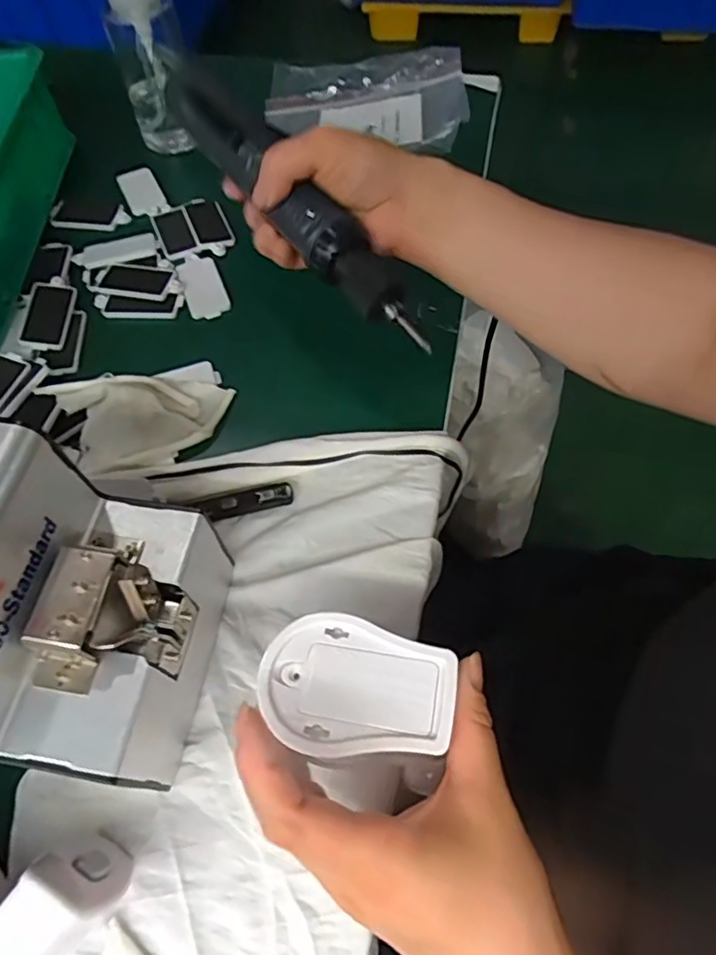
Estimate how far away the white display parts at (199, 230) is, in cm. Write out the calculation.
Endpoints: (160, 246), (228, 222)
True size ≈ 6.3 cm
Size in pixels = √((228 − 160)² + (246 − 222)²) = 72 px
Focal length ≈ 600 px
Distance = focal length × true size ÷ size in pixels = 600 × 6.3 ÷ 72 = 52.5 cm
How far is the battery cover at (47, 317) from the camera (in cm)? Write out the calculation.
Endpoints: (56, 285), (38, 351)
True size ≈ 5.3 cm
Size in pixels = √((56 − 38)² + (351 − 285)²) = 68 px
Distance = focal length × true size ÷ size in pixels = 600 × 5.3 ÷ 68 = 46.8 cm
